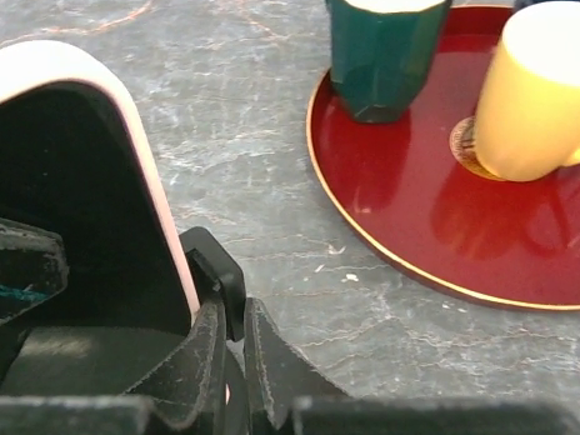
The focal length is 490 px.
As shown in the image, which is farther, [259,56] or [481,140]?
[259,56]

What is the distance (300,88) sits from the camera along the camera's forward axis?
0.45m

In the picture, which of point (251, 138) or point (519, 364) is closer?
point (519, 364)

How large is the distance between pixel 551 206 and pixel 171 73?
1.134 feet

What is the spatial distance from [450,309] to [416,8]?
0.20m

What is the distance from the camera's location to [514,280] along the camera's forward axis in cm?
33.9

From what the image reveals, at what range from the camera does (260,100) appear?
44.6 cm

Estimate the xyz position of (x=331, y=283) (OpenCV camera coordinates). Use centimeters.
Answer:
(2.8, 4.6, 34.3)

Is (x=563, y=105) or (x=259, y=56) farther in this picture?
(x=259, y=56)

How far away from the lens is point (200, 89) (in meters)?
0.46

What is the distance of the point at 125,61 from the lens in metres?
0.48

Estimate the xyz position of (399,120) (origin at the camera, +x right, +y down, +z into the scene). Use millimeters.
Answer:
(91, -81, 424)

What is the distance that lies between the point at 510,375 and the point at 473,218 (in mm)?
115

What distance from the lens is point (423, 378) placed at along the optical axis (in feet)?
1.00

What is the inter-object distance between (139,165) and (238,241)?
27.1cm

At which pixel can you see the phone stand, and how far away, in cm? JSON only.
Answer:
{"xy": [219, 269], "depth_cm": 13.9}

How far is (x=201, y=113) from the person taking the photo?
17.26 inches

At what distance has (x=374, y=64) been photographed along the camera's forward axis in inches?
14.16
